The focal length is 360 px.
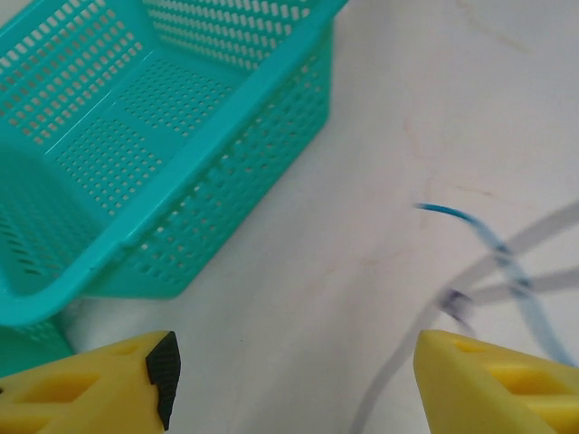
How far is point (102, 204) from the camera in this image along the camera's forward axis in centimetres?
32.7

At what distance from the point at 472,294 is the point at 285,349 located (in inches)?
4.32

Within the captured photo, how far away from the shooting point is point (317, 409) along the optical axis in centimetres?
18.9

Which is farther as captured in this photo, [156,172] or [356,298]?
[156,172]

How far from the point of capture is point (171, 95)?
1.235 ft

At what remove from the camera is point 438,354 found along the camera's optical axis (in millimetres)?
80

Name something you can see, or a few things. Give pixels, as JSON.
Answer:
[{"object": "blue strand", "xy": [452, 214]}]

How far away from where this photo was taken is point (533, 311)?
17.8 cm

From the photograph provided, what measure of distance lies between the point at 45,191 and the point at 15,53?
164mm

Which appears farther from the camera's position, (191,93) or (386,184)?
(191,93)

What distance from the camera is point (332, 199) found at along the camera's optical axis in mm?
251

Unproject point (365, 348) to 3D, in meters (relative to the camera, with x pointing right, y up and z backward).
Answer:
(0.041, -0.073, -0.196)

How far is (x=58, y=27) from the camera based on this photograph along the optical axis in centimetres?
37.2

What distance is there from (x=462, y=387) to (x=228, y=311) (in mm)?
184

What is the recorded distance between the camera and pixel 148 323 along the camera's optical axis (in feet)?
0.82

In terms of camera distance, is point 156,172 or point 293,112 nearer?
point 293,112

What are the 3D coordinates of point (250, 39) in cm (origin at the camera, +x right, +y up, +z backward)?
(-3.4, 15.2, -30.4)
